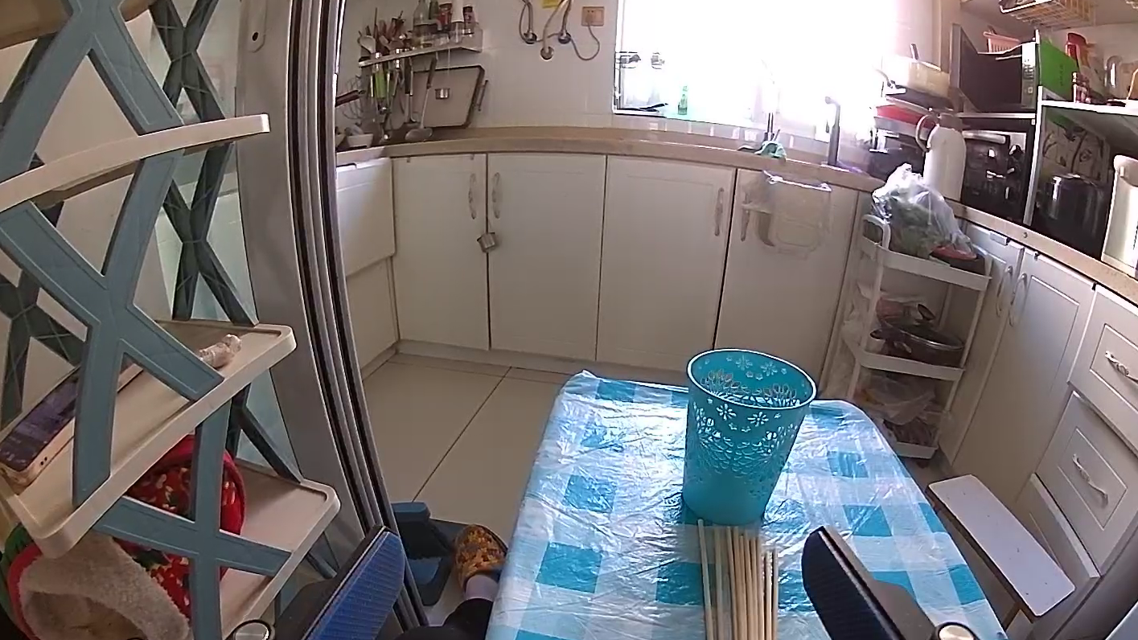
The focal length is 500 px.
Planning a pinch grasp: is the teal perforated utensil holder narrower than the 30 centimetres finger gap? Yes.
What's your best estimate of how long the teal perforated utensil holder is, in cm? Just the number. 19.2
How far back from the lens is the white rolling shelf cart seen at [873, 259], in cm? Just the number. 111.9
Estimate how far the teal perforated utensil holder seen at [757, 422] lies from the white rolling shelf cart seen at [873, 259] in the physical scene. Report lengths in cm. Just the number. 96.4
